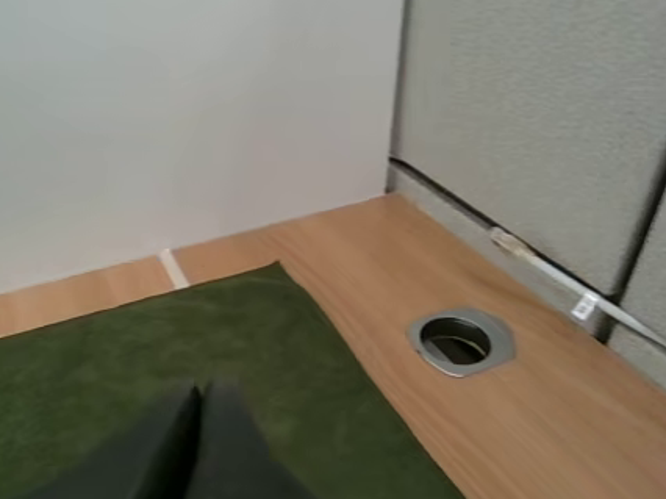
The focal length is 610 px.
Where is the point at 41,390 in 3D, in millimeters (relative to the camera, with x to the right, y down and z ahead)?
(-209, 101, 418)

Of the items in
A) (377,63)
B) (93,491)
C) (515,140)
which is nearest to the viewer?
(93,491)

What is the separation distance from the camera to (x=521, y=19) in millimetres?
475

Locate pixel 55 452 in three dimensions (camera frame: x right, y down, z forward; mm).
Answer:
(-179, 131, 375)

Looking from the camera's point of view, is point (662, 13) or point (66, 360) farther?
point (66, 360)

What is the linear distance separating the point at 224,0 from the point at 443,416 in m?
0.355

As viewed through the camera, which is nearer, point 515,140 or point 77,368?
point 77,368

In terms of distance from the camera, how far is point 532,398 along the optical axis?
0.445m

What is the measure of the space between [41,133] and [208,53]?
14.8 centimetres

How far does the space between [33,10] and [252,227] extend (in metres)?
0.284

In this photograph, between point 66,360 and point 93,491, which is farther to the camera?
point 66,360

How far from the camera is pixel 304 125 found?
57.5 cm

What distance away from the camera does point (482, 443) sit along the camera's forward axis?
1.342ft

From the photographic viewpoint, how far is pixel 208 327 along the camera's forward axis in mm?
483

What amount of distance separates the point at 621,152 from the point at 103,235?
1.371ft

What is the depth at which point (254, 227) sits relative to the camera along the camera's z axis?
2.006 feet

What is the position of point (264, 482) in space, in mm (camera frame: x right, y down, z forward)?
(-8, 29, 74)

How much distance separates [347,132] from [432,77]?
0.311ft

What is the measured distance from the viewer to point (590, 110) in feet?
1.479

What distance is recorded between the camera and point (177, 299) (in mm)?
509

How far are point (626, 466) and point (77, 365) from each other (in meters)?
0.382

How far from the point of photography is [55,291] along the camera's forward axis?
0.513 metres

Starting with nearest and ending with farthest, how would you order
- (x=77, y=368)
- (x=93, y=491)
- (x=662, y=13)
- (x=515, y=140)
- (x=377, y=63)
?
(x=93, y=491) → (x=662, y=13) → (x=77, y=368) → (x=515, y=140) → (x=377, y=63)
